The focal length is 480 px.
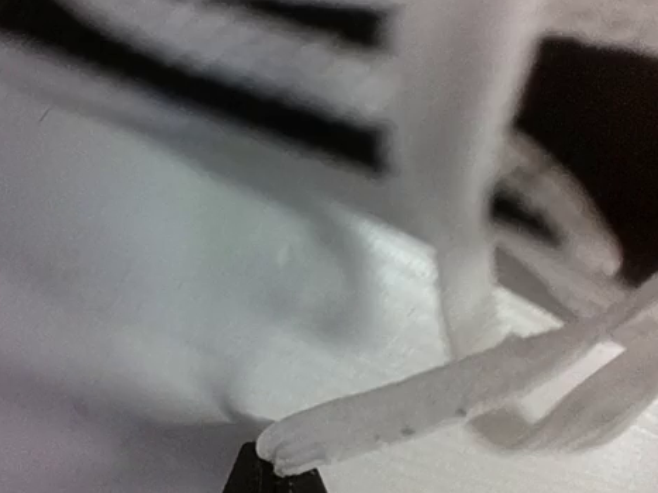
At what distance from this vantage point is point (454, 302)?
4.08 inches

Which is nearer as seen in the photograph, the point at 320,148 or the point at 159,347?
the point at 320,148

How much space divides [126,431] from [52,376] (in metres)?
0.020

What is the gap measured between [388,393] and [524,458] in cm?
4.8

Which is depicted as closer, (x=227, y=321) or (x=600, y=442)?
(x=227, y=321)

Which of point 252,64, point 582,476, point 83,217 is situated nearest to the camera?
point 252,64

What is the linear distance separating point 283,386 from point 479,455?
2.17 inches

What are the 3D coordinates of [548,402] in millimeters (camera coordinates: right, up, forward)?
(60, -43, 118)

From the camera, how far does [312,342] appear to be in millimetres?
98

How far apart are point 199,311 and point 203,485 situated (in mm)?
41

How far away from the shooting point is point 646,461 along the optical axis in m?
0.128

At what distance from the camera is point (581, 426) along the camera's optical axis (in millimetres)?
120

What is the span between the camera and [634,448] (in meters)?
0.125

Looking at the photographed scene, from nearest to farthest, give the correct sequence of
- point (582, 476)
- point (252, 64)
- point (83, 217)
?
point (252, 64) < point (83, 217) < point (582, 476)

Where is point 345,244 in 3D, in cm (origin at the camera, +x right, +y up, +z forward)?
(0.3, 0.0, 9.8)

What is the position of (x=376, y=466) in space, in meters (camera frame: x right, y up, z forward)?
(0.012, -0.052, 0.105)

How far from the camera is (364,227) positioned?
9.8 cm

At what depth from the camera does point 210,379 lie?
0.310ft

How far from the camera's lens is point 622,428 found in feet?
0.404

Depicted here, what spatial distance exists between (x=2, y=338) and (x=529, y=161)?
0.101m

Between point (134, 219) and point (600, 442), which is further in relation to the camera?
point (600, 442)

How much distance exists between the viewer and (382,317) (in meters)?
0.101
